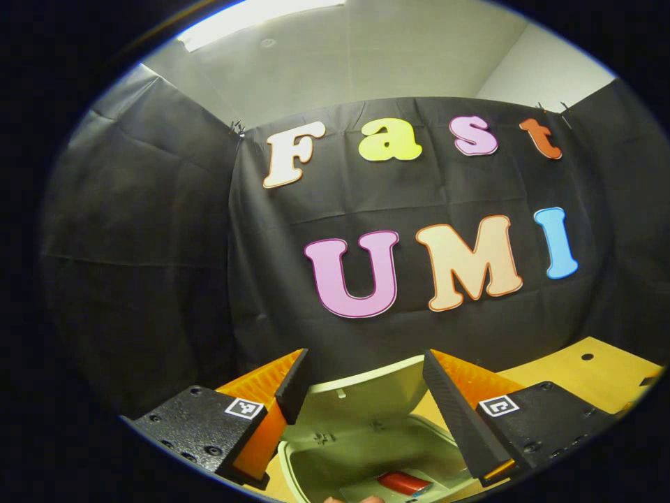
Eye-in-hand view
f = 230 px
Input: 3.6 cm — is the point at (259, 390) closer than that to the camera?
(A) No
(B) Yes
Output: (A) No
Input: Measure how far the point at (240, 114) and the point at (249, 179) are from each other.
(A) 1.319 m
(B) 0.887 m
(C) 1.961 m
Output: (A) 1.319 m
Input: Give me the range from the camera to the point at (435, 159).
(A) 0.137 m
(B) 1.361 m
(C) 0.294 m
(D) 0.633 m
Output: (D) 0.633 m
